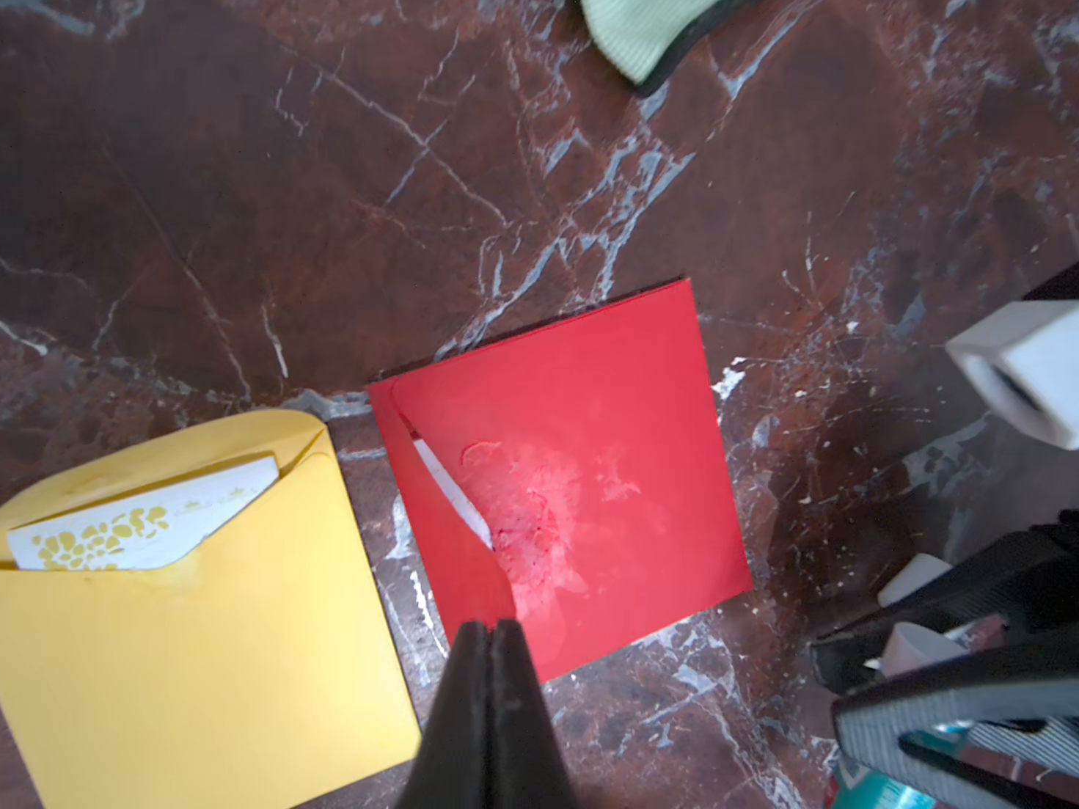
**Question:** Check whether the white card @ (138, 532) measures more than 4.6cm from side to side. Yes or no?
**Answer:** No

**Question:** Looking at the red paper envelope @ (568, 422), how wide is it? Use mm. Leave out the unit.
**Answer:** 108

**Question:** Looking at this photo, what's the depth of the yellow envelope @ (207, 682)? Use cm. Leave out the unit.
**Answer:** 15.1

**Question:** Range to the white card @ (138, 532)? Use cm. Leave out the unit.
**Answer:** 14.0

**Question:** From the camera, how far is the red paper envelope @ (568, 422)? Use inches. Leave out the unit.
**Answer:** 6.4

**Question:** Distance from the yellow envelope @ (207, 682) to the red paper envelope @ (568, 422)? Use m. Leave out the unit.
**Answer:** 0.134

